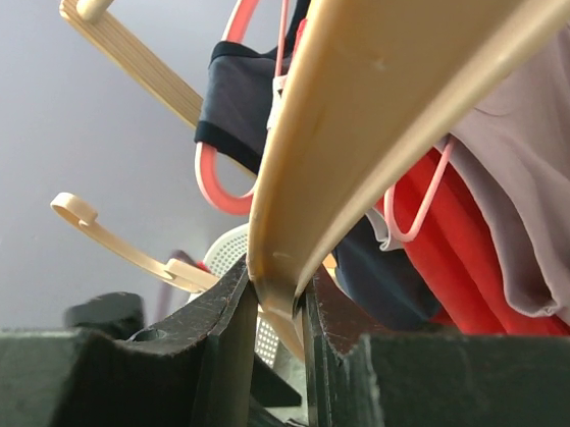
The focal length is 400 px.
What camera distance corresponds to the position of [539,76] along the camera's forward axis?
0.29 m

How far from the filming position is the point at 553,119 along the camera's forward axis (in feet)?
1.02

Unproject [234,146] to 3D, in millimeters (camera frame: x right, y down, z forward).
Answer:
(-41, -54, 321)

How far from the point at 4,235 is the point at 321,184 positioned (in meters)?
0.77

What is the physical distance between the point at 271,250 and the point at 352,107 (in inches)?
1.96

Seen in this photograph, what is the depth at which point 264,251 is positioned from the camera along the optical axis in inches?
4.09

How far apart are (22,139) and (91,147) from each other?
0.12 meters

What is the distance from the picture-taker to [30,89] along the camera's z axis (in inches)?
28.98

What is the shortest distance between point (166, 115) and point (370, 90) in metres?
0.94

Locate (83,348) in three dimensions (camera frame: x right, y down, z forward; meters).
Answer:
(-0.020, 0.013, 0.039)

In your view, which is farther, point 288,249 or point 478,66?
point 288,249

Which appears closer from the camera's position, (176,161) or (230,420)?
(230,420)

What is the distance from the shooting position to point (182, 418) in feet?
0.20

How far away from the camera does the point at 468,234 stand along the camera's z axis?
0.979 feet

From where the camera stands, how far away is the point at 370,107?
63mm

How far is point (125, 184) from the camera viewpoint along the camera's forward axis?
839mm

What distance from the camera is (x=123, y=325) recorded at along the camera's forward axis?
0.35 meters

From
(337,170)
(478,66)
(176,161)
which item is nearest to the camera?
(478,66)

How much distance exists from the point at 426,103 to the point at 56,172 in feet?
2.70

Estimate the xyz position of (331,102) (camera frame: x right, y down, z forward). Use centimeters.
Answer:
(0.7, -1.8, 6.3)

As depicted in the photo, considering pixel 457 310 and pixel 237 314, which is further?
pixel 457 310

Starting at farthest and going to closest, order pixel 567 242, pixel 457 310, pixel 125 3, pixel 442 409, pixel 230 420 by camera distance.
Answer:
1. pixel 125 3
2. pixel 457 310
3. pixel 567 242
4. pixel 230 420
5. pixel 442 409

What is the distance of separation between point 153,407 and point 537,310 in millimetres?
320
